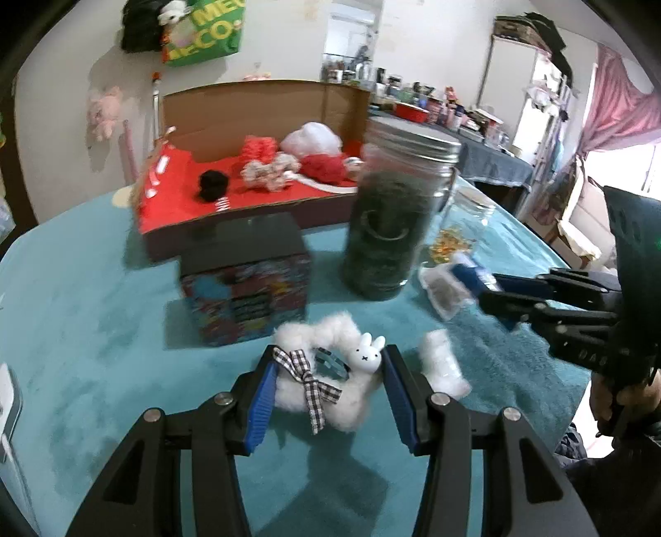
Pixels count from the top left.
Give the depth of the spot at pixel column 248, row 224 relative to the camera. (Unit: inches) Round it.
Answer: approximately 5 inches
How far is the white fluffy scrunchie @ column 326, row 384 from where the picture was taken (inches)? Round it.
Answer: approximately 4 inches
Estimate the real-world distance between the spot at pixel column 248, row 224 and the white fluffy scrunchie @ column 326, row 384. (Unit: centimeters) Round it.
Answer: approximately 9 centimeters
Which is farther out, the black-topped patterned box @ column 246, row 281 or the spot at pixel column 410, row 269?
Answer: the spot at pixel column 410, row 269
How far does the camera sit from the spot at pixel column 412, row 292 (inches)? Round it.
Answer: approximately 8 inches
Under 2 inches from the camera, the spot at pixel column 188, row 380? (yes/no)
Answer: no
